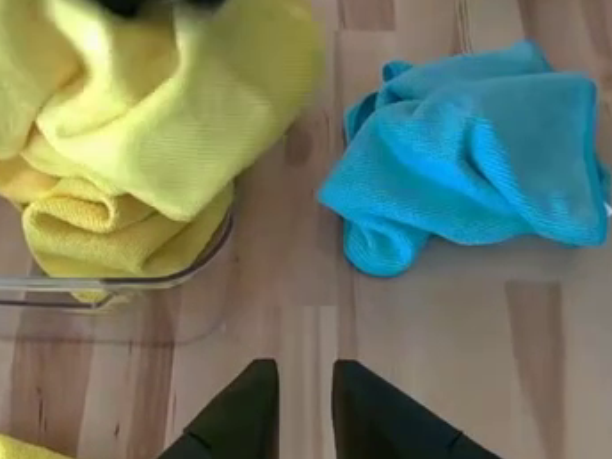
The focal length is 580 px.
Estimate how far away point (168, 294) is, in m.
0.324
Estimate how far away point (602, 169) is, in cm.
32.2
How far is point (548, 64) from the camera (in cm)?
37.4
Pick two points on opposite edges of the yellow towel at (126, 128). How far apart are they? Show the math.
Physical size ≈ 11.9 cm
Edge pixels: (126, 22), (126, 274)
Apparent size = 274 − 22 = 252 px
